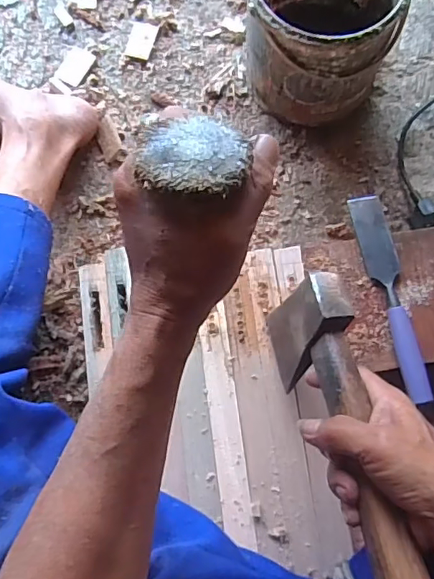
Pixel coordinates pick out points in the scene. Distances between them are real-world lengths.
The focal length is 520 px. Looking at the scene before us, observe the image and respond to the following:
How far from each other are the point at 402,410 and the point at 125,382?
20.2cm

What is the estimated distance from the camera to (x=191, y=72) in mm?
730

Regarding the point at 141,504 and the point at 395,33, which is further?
the point at 395,33

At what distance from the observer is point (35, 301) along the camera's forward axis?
524 millimetres

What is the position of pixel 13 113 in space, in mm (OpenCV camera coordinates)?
(-246, -213, 624)

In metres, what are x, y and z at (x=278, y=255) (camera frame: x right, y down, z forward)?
(0.064, -0.036, 0.539)

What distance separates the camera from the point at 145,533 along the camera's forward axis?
311 millimetres

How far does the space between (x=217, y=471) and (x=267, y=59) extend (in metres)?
0.454

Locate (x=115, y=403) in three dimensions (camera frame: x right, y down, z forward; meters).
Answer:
(-0.056, 0.062, 0.289)

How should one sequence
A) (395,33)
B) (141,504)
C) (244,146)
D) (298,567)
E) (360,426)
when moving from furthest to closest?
(395,33), (298,567), (360,426), (141,504), (244,146)

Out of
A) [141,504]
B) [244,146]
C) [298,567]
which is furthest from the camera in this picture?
[298,567]

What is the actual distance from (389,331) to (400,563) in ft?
0.950

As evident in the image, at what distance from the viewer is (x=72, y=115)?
2.156 ft

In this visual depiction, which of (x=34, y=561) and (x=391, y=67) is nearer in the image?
(x=34, y=561)

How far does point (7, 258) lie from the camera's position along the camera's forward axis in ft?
1.657

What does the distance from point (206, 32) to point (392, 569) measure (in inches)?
27.35

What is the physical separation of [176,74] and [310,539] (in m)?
0.603

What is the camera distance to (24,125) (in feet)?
2.021

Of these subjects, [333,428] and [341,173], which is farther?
[341,173]

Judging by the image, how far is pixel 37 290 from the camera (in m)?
0.529

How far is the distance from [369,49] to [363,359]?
0.337 m

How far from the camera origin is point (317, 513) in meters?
0.493

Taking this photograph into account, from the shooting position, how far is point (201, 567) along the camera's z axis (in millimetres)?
381
